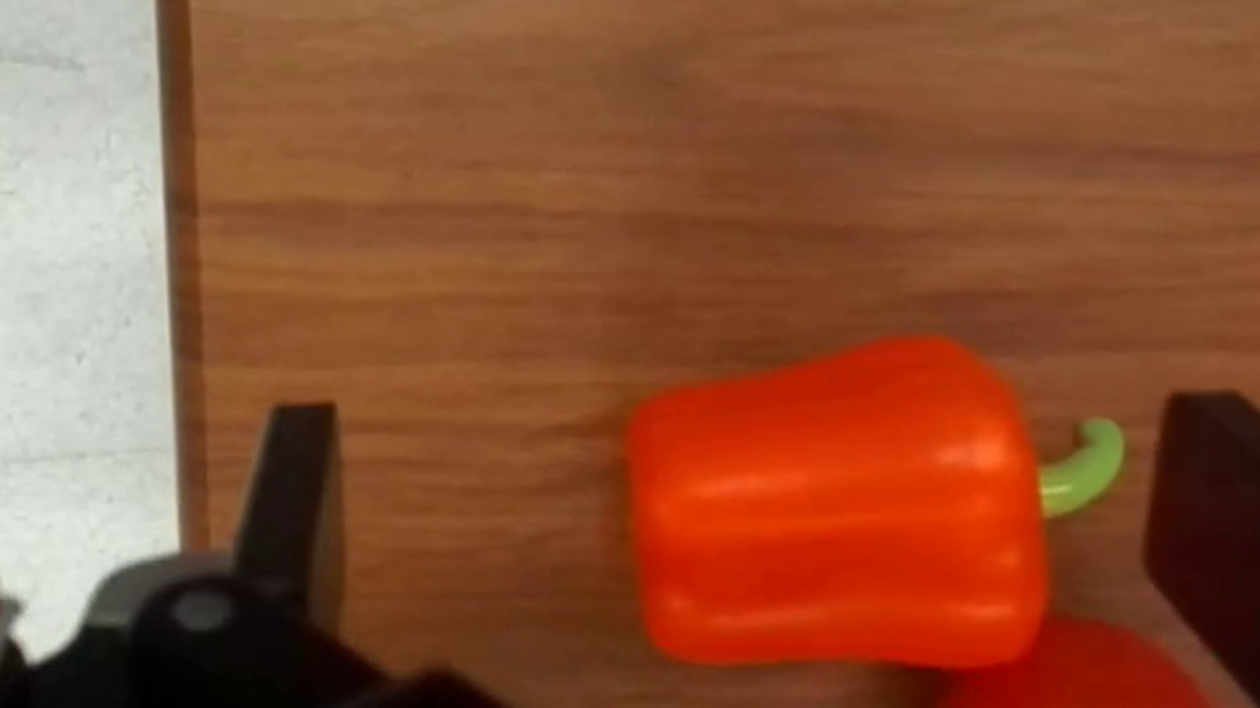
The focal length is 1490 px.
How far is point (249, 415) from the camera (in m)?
0.243
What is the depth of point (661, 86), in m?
0.240
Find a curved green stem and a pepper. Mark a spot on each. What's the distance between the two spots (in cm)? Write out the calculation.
Curved green stem: at (1079, 478), depth ≈ 21.9 cm
Pepper: at (843, 492), depth ≈ 20.6 cm
Offset in the image plane ≈ 3.7 cm
Depth offset = 21.9 - 20.6 = 1.3 cm
Straight-line distance = sqrt(offset in the image plane^2 + depth offset^2) = sqrt(3.7^2 + 1.3^2) = 3.9 cm
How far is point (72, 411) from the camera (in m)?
0.965
